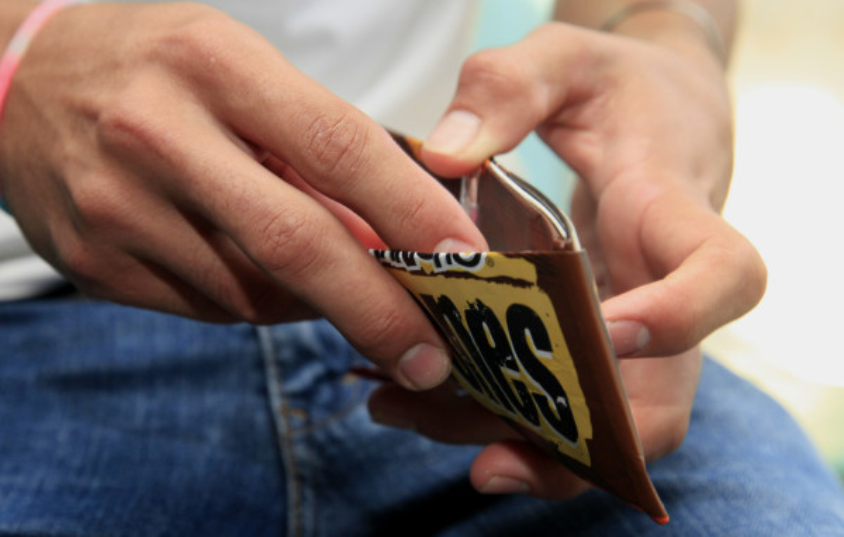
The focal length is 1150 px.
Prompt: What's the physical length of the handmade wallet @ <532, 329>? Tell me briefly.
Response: Around 10 centimeters long.

